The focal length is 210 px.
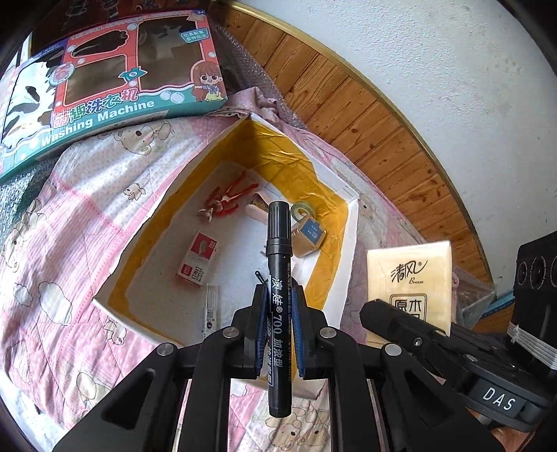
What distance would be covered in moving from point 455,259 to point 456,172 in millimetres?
454

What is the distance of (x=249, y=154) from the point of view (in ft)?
1.127

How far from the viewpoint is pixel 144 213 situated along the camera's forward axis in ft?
0.886

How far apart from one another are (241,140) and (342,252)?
23.5 cm

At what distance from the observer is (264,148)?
1.063 ft

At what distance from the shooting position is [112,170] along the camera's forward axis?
0.798 feet

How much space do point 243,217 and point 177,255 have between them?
0.418 feet

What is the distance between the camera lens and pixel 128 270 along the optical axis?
0.586ft

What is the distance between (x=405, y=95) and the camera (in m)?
0.372

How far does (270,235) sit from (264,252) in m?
0.221

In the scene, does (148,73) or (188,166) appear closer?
(188,166)

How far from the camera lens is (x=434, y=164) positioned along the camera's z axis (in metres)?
0.469

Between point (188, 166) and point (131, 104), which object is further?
point (131, 104)

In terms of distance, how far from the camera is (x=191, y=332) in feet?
0.804

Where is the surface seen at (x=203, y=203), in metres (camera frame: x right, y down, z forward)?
(-0.117, -0.050, 0.319)

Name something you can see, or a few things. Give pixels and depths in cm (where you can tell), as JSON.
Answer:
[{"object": "tissue pack", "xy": [411, 278], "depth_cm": 10.5}, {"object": "small red-and-white box", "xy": [198, 259], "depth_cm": 27.4}, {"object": "open white box", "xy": [223, 150]}, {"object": "black marker pen", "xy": [277, 264], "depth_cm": 12.2}]

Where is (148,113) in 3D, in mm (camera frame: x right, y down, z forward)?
(-210, -197, 256)

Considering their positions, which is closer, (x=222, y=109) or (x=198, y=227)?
(x=198, y=227)
